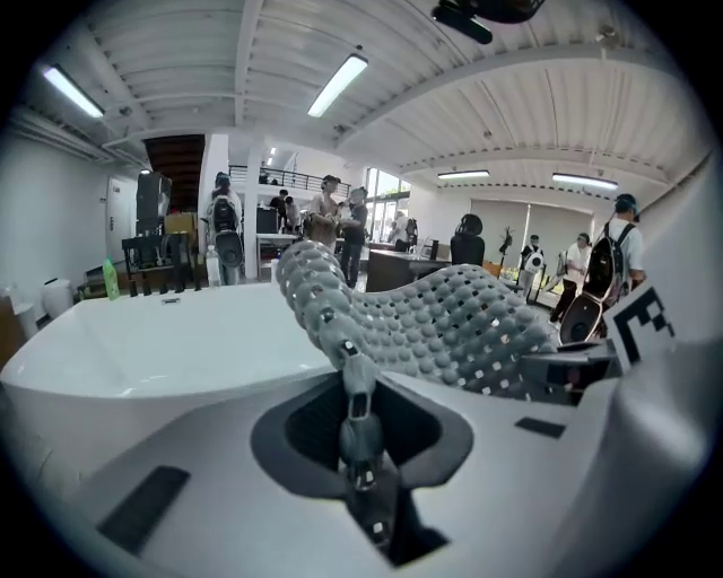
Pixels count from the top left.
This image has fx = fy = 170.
the spot at pixel 455,154 range from camera	2.5m
measured distance the spot at pixel 372,140 to the spot at pixel 313,134	1.1m
how much farther the spot at pixel 473,209 is than the spot at pixel 267,325	3.5m
farthest of the spot at pixel 313,134 and the spot at pixel 428,158	The spot at pixel 428,158
distance between the spot at pixel 267,325 and the spot at pixel 455,154	4.0m
the spot at pixel 498,176 depth	2.8m
the spot at pixel 372,140 z-depth	2.6m
